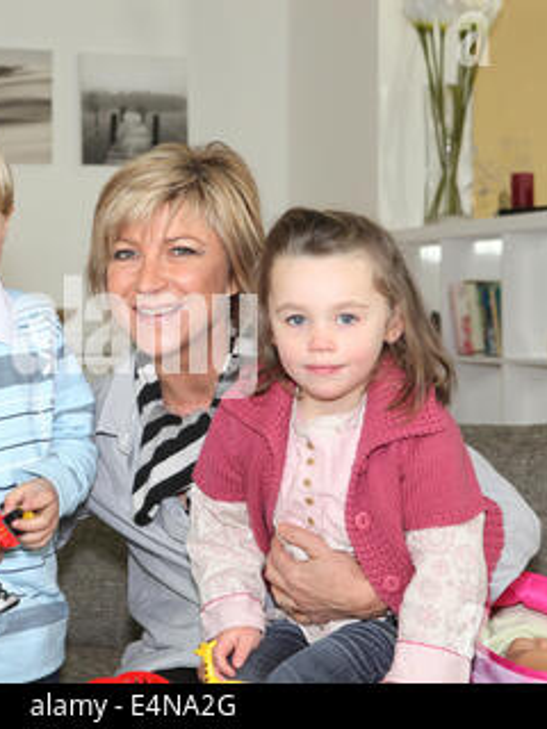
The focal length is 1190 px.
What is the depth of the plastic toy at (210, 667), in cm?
143.6
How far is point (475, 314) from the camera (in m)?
4.133
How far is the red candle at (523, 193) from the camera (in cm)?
394.7
